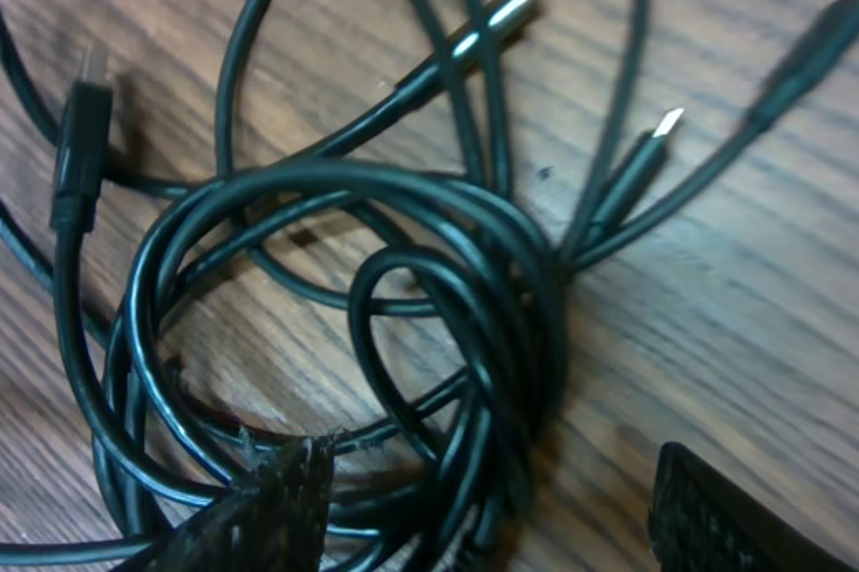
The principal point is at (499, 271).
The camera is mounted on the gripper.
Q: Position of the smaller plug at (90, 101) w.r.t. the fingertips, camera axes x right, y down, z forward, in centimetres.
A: (-10.1, -7.7, 3.7)
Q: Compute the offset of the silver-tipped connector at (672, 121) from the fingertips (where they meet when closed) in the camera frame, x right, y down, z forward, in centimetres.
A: (4.0, -7.0, 3.0)
